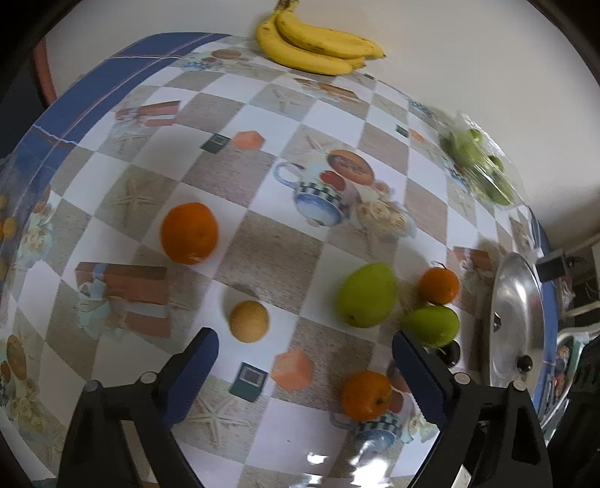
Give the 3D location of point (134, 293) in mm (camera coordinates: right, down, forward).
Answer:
(-122, 21, 131)

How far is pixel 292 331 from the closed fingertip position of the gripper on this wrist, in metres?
0.029

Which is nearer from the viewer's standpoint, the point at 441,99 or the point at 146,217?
the point at 146,217

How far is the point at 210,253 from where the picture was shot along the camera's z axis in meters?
0.143

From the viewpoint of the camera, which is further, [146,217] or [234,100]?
[234,100]

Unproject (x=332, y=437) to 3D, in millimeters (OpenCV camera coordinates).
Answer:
(21, 130, 137)

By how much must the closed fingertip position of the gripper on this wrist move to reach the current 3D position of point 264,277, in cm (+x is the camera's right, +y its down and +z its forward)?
(-2.8, -2.6, 3.1)

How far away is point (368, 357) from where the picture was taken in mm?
164

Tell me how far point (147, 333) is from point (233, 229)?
99mm

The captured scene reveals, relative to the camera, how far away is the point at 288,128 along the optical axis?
20.8 cm

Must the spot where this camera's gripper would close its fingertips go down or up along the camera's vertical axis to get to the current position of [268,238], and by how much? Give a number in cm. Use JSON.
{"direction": "up", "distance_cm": 5.4}

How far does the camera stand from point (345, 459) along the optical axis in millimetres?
133

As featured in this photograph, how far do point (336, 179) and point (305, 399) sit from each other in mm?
187

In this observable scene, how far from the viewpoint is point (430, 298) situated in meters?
0.174

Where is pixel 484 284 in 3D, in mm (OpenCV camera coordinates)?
(228, 25, 226)

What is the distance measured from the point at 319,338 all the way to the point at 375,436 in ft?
0.331

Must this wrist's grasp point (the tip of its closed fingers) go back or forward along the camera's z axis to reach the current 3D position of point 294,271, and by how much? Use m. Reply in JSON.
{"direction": "forward", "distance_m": 0.038}

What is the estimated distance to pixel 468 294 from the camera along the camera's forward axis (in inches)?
8.35

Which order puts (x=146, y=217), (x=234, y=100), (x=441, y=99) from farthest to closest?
1. (x=441, y=99)
2. (x=234, y=100)
3. (x=146, y=217)

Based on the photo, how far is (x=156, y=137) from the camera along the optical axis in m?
0.169

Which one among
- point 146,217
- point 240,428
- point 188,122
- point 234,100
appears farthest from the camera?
point 234,100

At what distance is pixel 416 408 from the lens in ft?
0.522

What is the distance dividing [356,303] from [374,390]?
0.196ft

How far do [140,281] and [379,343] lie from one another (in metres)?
0.188

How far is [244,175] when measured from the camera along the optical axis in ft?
0.592

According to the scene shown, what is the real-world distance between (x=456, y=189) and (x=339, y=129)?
0.595 ft

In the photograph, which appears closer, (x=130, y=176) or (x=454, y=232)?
(x=130, y=176)
